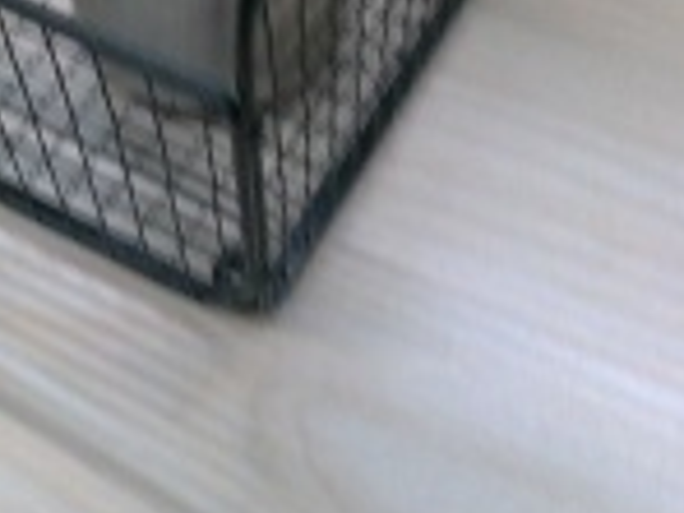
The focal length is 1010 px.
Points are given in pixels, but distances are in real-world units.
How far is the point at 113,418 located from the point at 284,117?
10.6 centimetres

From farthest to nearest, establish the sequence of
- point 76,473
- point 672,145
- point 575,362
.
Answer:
point 672,145, point 575,362, point 76,473

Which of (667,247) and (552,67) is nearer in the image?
(667,247)

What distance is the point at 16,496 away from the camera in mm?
250

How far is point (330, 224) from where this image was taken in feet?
0.953

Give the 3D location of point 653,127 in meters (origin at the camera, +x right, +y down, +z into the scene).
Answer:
(0.093, -0.040, 0.313)

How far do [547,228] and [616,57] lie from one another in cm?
7.0

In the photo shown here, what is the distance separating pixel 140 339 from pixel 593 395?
119 millimetres

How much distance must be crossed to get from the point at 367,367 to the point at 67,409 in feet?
0.261

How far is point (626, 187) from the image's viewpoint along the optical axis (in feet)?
0.992

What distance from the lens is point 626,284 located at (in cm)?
28.6

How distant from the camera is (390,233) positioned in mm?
292

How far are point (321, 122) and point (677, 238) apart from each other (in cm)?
10.7

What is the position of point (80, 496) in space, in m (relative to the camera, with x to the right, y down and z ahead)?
(-0.066, 0.060, 0.251)

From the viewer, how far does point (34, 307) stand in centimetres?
27.6

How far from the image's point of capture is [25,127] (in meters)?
0.303

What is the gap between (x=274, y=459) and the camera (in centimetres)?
25.8

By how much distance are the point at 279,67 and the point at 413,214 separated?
58 millimetres

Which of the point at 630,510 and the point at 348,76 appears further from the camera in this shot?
the point at 348,76

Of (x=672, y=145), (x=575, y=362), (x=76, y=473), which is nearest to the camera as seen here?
(x=76, y=473)

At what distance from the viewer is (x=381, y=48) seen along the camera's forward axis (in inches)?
12.26

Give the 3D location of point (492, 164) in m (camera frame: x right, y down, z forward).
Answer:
(0.044, -0.028, 0.305)

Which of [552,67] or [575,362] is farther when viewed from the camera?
[552,67]
